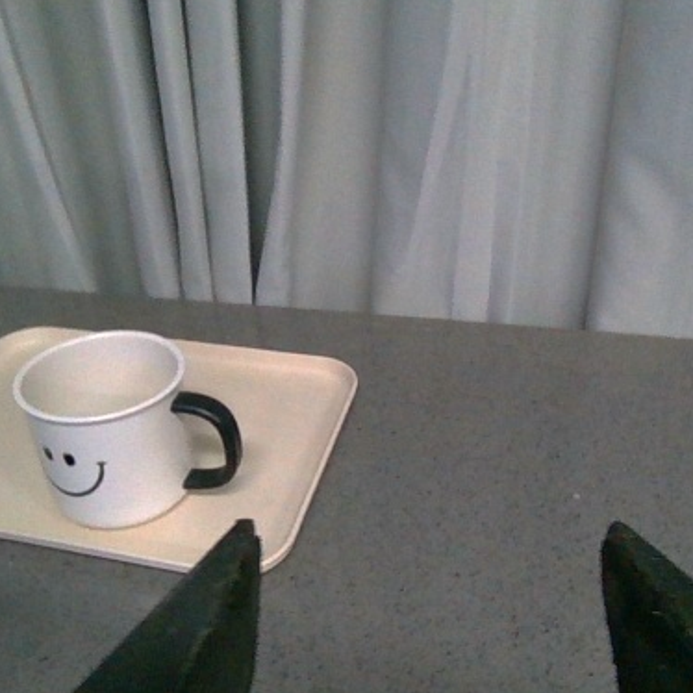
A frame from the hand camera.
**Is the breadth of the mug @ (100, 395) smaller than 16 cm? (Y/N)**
Y

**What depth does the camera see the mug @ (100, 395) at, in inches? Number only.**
18.7

